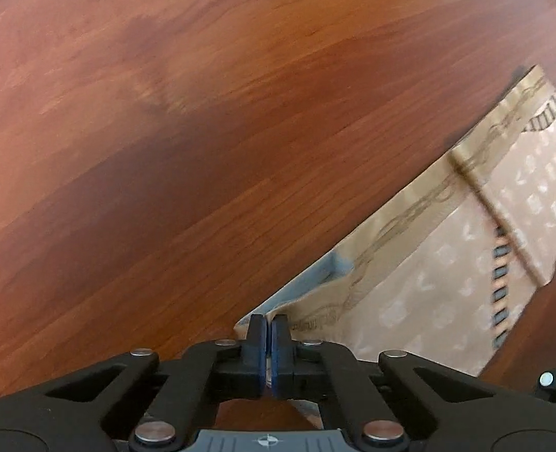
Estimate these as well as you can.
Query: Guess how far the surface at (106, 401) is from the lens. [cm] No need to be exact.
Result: 7
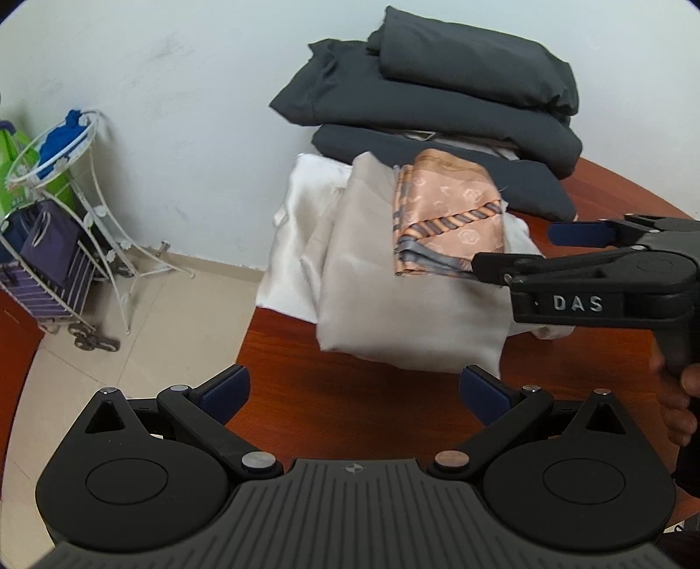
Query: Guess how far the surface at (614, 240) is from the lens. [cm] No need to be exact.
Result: 18
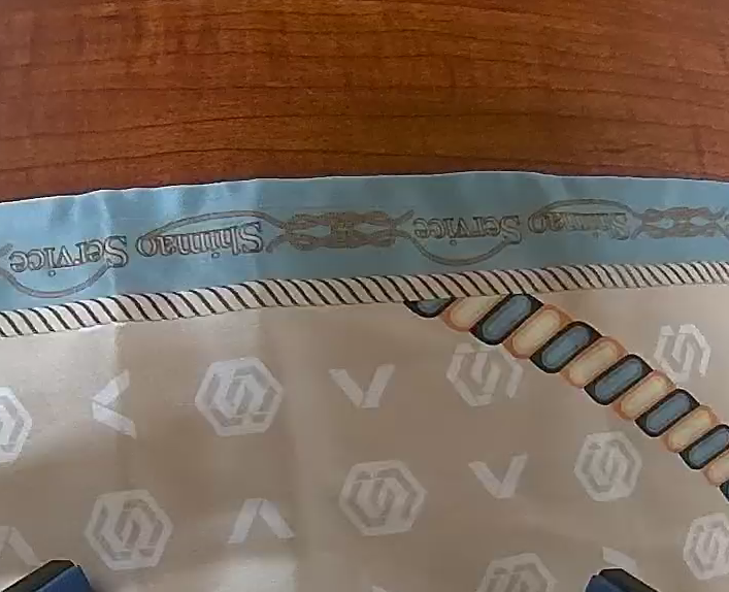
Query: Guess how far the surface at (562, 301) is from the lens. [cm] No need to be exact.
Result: 20
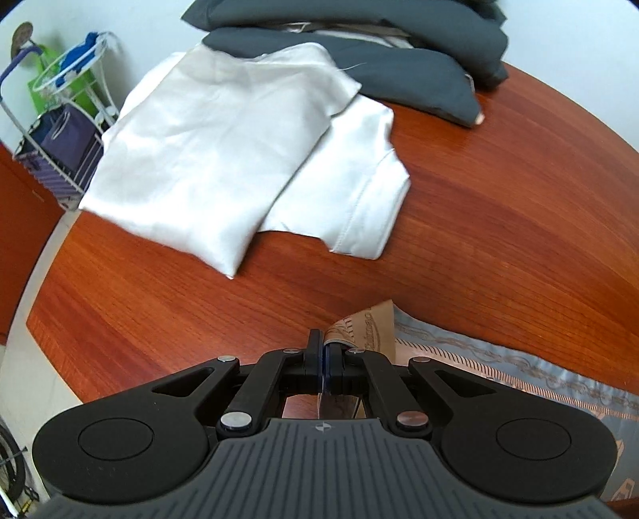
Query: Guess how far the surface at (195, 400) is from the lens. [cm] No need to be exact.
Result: 7
